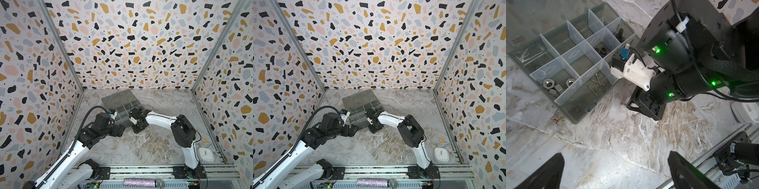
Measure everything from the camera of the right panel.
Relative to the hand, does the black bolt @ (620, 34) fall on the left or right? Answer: From what I can see, right.
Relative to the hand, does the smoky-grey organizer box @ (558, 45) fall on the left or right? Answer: From what I can see, left.
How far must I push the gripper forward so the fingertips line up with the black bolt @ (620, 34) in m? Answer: About 0.335 meters along the axis.
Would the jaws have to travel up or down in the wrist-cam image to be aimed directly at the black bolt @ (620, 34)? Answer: It has to go up to point at the black bolt @ (620, 34).
